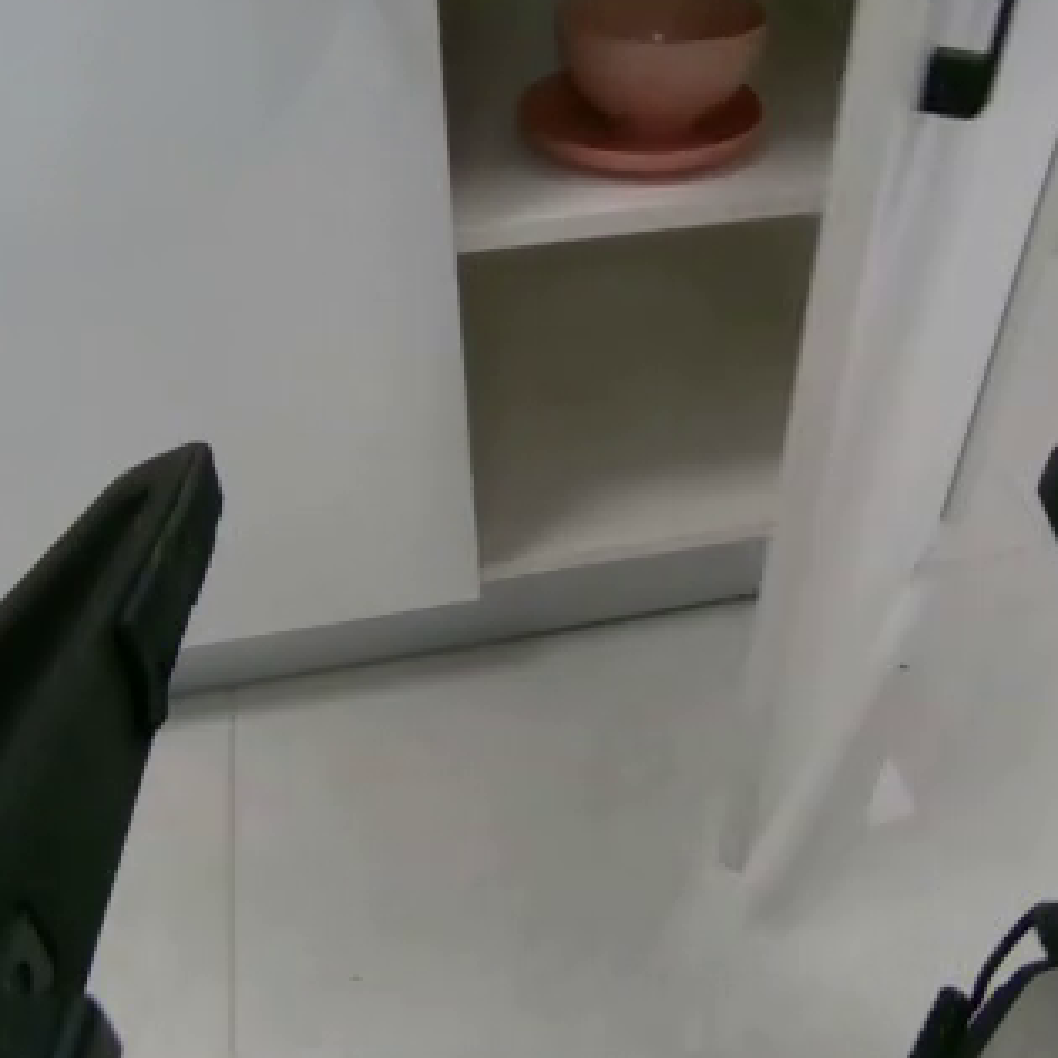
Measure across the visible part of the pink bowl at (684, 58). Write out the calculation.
Actual span ~ 12.6 cm
Edge pixels: (562, 58), (757, 58)
Apparent span = 757 - 562 = 195 px
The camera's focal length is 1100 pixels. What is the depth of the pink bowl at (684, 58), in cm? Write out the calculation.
Depth = focal length * actual span / apparent span = 1100 * 12.6 / 195 = 71.1 cm
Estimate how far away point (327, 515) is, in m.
0.74
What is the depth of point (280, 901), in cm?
75.9
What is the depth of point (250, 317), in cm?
64.0
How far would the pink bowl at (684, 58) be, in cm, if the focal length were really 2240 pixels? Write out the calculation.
Depth = focal length * actual span / apparent span = 2240 * 12.6 / 195 = 144.7 cm
